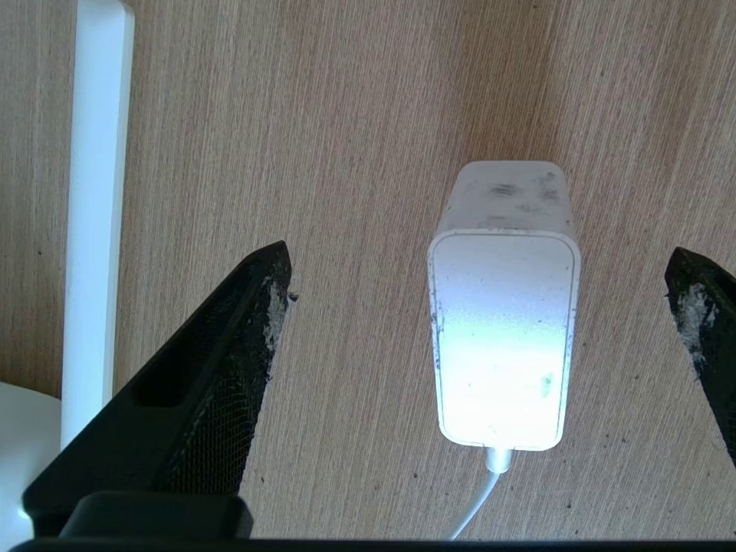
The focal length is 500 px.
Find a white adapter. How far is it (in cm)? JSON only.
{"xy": [503, 257], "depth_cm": 9.4}
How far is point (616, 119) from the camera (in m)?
0.14
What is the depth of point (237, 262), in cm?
15.9
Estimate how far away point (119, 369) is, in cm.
17.1
